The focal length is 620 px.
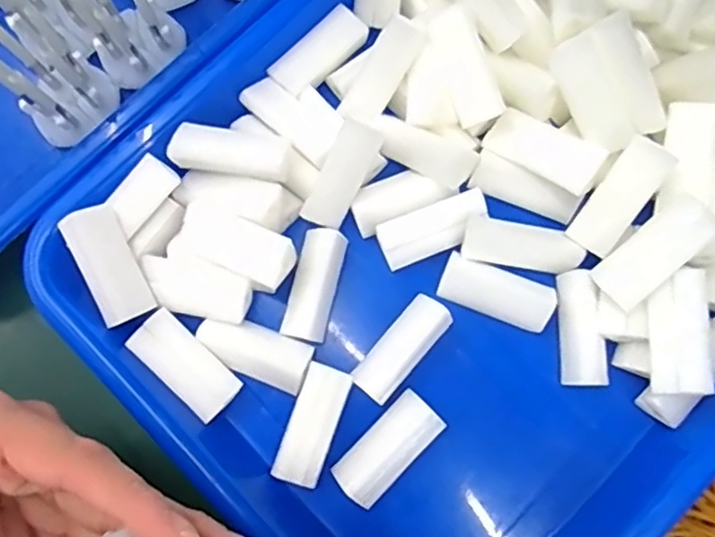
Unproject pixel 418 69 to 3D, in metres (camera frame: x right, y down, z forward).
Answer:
(0.025, -0.081, 0.252)

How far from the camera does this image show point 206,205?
24.6 centimetres

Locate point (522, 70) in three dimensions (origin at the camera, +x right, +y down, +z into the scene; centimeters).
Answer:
(6.6, -7.9, 24.7)

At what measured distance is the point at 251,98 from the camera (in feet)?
0.866

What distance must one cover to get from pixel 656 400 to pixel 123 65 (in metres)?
0.265

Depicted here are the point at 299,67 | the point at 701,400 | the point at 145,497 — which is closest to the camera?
the point at 145,497

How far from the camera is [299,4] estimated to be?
26.3 cm

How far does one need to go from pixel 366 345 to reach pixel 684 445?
4.96 inches

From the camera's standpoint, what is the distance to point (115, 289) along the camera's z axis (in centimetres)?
24.5

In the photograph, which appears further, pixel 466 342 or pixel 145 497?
pixel 466 342

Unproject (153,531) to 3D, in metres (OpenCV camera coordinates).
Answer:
(-0.055, 0.071, 0.167)

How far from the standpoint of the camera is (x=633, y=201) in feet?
0.765

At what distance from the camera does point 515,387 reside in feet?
0.829

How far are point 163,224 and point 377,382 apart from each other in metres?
0.109

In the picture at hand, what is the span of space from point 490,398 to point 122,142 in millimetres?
183

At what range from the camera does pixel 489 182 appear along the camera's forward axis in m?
0.261

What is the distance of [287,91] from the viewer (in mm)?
264

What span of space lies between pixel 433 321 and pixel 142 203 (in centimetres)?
12.7

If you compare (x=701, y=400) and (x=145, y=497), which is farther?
(x=701, y=400)

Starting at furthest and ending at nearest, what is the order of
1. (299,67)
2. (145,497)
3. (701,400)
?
(299,67)
(701,400)
(145,497)

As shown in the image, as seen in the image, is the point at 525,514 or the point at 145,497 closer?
the point at 145,497

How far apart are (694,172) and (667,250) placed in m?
0.034

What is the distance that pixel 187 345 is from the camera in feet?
0.806
